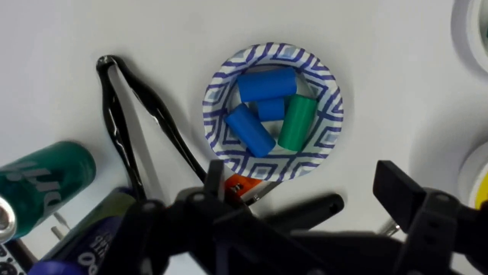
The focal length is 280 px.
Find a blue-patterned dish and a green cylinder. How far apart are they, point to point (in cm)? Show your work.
Blue-patterned dish: at (328, 134), depth ≈ 30.7 cm
Green cylinder: at (298, 122), depth ≈ 30.8 cm
Offset across the image ≈ 3.5 cm
Depth offset = 30.8 - 30.7 = 0.1 cm
Total distance = √(offset across the image² + depth offset²) = √(3.5² + 0.1²) = 3.5 cm
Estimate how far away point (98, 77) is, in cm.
31.9
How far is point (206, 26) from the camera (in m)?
0.304
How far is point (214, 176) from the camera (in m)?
0.136
